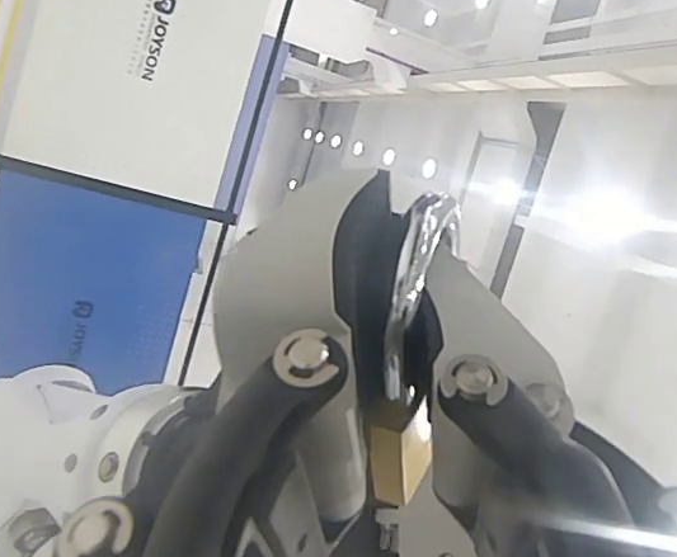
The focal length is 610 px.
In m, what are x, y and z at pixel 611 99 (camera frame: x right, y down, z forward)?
(2.314, -1.519, 4.833)

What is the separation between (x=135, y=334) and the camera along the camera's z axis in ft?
10.202

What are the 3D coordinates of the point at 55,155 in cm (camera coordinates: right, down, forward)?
(-125.0, -54.7, 279.8)

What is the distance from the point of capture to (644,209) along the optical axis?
14.972ft

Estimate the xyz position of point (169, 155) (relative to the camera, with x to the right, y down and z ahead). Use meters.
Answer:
(-0.783, -0.576, 2.903)

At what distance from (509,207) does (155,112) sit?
3626 millimetres

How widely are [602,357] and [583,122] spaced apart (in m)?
2.030

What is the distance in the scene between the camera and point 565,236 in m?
5.110

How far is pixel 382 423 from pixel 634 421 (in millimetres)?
5146

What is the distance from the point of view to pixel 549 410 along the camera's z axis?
0.293 ft

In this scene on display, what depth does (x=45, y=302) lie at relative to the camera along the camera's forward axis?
295.6cm

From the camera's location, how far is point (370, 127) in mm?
6765

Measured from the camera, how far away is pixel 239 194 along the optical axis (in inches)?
123.56

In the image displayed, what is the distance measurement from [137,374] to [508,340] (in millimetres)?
3255

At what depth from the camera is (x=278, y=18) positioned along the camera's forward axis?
9.190 feet

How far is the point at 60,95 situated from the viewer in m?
2.716
